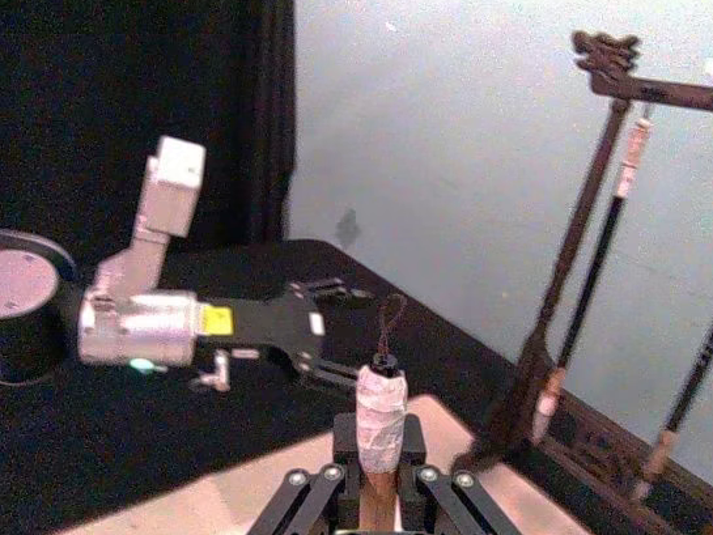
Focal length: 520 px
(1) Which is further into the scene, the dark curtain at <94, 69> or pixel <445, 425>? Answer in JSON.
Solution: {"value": "dark curtain at <94, 69>"}
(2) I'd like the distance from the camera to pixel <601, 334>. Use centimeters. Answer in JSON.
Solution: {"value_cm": 55}
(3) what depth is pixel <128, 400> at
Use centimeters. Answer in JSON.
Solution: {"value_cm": 50}
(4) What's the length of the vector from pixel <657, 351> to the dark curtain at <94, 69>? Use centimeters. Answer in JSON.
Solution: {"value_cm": 84}
